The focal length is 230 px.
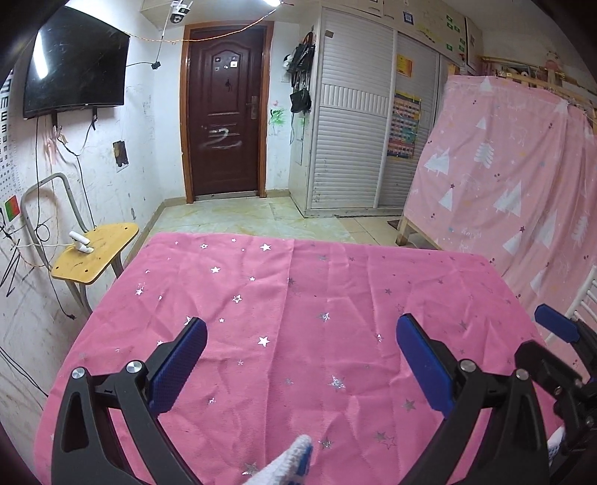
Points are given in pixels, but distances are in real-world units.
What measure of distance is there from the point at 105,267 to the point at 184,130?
191.2 centimetres

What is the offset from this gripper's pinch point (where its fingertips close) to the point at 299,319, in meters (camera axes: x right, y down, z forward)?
(-0.001, 0.027, 0.081)

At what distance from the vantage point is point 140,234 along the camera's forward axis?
5.243 feet

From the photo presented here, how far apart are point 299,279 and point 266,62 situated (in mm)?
2415

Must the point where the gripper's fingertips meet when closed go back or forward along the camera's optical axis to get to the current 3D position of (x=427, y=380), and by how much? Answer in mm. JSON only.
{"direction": "back", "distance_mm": 57}

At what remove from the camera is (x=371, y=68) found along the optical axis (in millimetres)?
1418

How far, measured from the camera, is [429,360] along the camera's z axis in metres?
0.08

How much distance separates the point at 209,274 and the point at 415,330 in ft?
0.74

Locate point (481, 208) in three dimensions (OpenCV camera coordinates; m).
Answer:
(1.101, -0.280, 1.053)

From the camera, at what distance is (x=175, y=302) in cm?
21.1

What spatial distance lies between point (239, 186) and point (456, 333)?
2.54 meters

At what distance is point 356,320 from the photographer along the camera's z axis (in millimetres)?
214

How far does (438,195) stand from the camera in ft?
4.43

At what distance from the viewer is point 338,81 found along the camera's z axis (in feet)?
4.79

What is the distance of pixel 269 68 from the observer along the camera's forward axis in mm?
1712

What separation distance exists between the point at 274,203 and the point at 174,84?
171.8 centimetres

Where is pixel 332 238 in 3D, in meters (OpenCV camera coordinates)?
(0.264, -0.125, 1.841)

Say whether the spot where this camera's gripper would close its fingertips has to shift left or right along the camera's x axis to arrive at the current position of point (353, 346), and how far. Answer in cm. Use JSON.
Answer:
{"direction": "right", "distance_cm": 4.8}

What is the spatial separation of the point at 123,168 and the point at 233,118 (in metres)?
1.26

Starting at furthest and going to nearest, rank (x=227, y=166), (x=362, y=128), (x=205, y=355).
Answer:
1. (x=227, y=166)
2. (x=362, y=128)
3. (x=205, y=355)

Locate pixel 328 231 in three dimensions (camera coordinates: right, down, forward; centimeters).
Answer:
(24.0, -19.2, 194.1)

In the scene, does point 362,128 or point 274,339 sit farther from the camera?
point 362,128

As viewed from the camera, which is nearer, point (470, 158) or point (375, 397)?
point (375, 397)

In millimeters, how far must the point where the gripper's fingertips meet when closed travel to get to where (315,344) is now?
74

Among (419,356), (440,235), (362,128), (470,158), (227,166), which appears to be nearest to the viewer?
(419,356)

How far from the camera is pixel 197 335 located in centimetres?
9.8

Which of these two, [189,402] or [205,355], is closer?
[189,402]
